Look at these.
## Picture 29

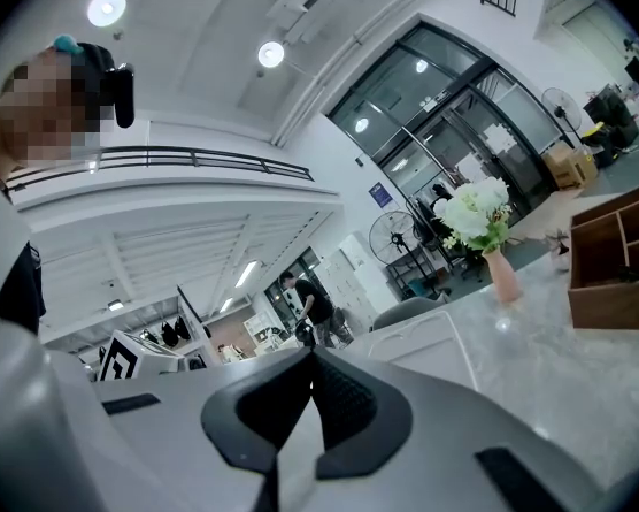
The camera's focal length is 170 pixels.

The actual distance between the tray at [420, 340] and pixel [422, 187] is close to 337 cm.
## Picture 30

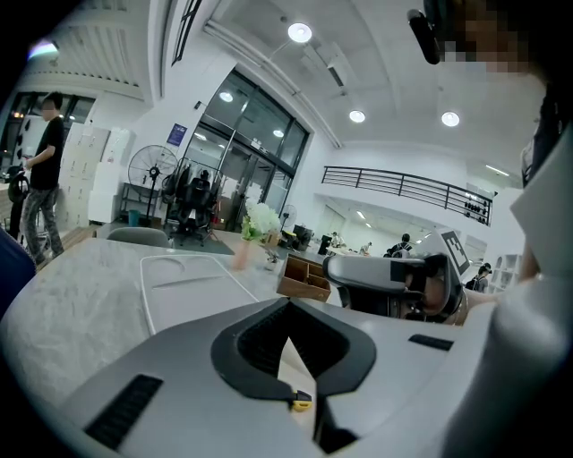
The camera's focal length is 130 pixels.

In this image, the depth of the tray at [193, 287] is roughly 24 cm.
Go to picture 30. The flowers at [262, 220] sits 46 cm from the camera.
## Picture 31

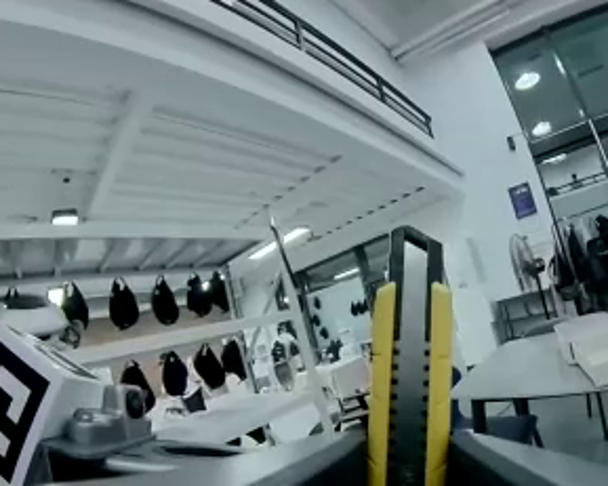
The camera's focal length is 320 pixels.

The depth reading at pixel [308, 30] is 293 cm.
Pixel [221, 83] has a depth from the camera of 177 cm.
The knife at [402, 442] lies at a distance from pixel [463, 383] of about 104 cm.
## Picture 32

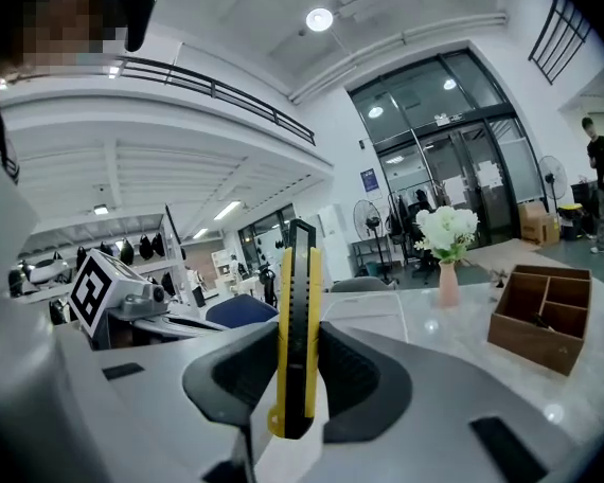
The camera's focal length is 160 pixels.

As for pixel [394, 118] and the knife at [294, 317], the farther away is pixel [394, 118].
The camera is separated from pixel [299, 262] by 11 cm.
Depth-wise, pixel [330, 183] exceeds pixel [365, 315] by 333 cm.
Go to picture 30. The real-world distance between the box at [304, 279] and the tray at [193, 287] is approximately 40 cm.
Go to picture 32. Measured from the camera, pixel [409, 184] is 296 cm away.
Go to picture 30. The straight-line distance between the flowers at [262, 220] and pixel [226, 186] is 355 cm.
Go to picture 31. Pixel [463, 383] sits 91 cm from the camera.
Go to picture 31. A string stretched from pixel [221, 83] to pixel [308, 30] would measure 170 cm.
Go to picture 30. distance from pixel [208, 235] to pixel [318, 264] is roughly 282 cm
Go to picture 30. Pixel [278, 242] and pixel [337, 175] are 355 cm apart.
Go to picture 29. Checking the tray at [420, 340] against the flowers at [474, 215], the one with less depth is the flowers.
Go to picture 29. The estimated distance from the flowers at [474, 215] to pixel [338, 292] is 366 cm.
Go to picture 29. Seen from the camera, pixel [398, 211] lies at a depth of 313 cm.
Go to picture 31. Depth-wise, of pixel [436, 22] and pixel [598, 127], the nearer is pixel [598, 127].
